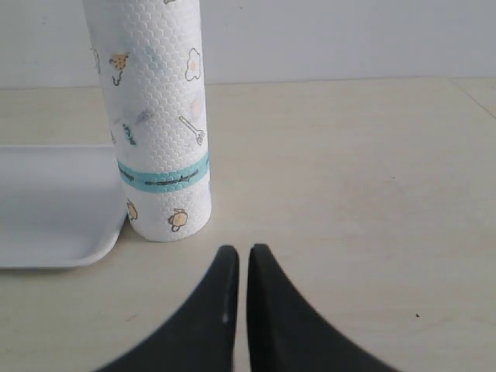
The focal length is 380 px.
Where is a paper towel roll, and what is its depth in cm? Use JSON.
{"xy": [145, 40], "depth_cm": 26.3}
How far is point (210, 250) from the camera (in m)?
0.360
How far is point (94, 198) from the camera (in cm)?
42.5
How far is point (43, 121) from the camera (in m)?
0.584
